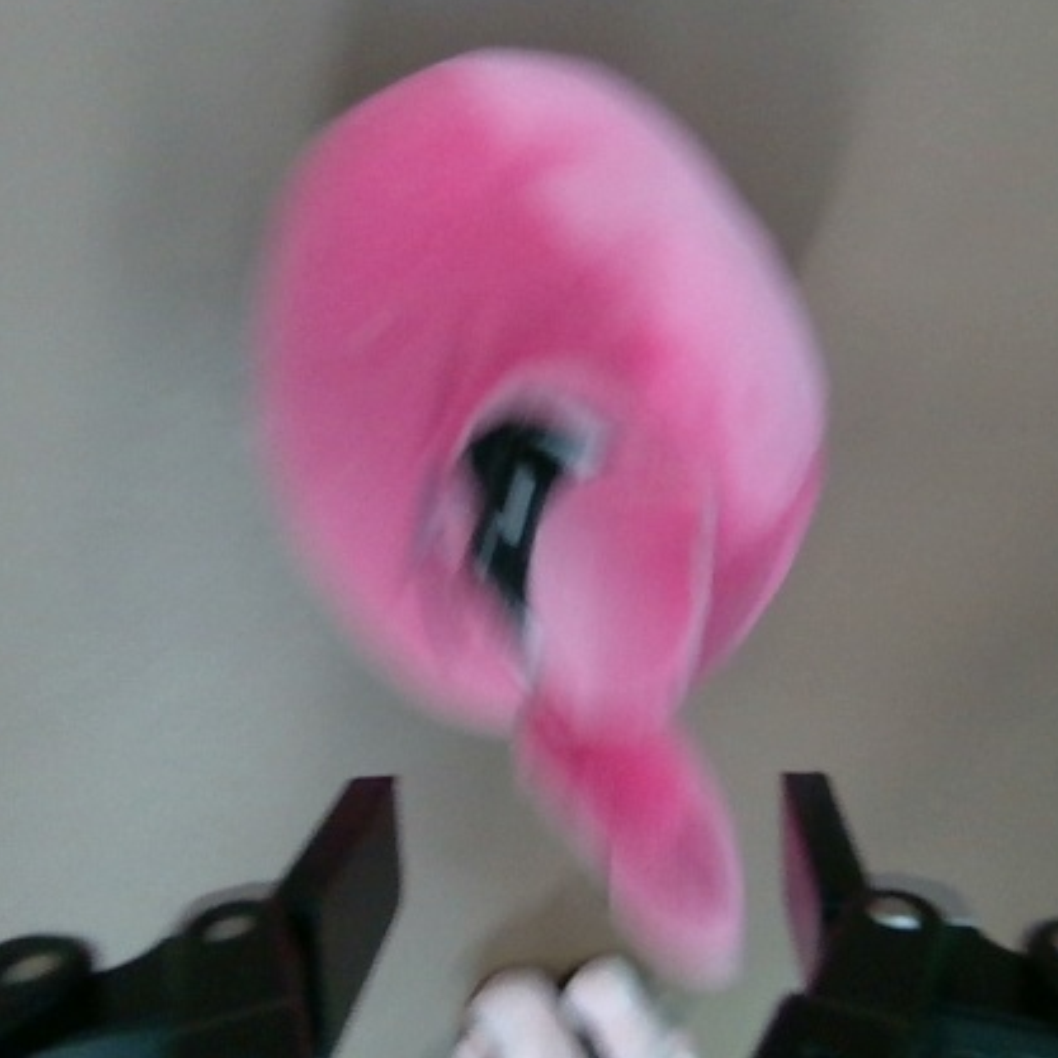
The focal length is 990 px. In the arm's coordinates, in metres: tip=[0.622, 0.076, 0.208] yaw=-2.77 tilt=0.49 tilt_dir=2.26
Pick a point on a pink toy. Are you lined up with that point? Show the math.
Pink toy: pixel (541, 369)
Where the gripper would land: (533, 446)
Error right in the image ≈ 0.004 m
Error up in the image ≈ 0.016 m
Image right, in the arm's axes = (cos(yaw), sin(yaw)) = (cos(-2.77), sin(-2.77)) = (-0.932, -0.363)
Image up, in the arm's axes = (-sin(yaw), cos(yaw)) = (0.363, -0.932)
Move = error right × image right + error up × image up = 0.004 × (-0.932, -0.363) + 0.016 × (0.363, -0.932) = (0.002, -0.016) m
New position = tip + move = (0.622, 0.076) + (0.002, -0.016) = (0.624, 0.060) m
Distance to move = √(0.002² + (-0.016)²) = 0.016 m
Lined up (within 0.02 m)? 0.016 < 0.02, so yes
